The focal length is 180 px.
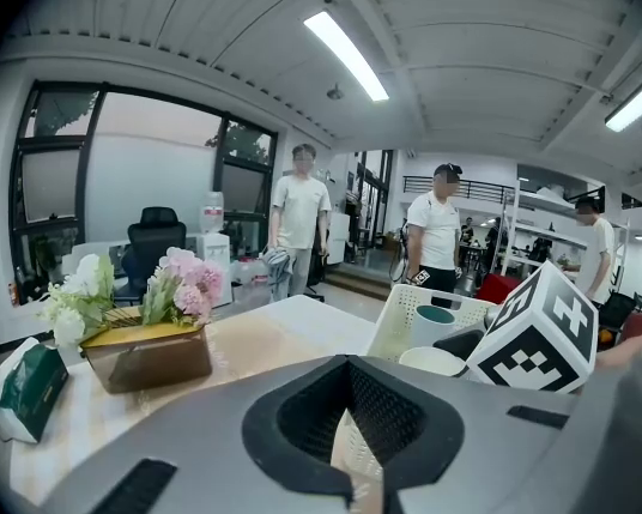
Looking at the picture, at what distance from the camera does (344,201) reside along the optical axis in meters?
3.65

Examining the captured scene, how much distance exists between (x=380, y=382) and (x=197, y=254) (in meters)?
2.53

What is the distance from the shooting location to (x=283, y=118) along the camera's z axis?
2483 millimetres

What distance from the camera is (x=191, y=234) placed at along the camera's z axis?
2.20 meters

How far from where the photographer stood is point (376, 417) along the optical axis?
6.2cm

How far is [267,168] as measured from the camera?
2920mm

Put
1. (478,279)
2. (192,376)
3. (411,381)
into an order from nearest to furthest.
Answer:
(411,381) < (192,376) < (478,279)

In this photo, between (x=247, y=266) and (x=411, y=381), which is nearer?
(x=411, y=381)

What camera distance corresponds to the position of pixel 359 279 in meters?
3.20

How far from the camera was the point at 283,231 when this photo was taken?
1.50m

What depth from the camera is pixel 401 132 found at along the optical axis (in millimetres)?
2684

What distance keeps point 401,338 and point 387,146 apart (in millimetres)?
3491

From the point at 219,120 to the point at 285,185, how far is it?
1947 millimetres

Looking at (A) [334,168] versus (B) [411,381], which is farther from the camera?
(A) [334,168]

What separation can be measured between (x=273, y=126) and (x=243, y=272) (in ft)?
7.73

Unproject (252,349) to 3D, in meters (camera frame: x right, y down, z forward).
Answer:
(-0.149, 0.191, 0.348)

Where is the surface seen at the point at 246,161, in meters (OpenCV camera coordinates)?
(-1.183, -1.490, 2.611)

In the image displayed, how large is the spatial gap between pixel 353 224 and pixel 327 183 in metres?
1.23

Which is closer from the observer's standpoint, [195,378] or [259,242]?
[195,378]

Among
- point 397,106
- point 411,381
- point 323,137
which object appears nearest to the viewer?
point 411,381

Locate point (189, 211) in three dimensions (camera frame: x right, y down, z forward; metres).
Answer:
(-1.743, -0.614, 2.159)

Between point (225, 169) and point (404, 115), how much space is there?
2.79 m

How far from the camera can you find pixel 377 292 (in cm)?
270.7
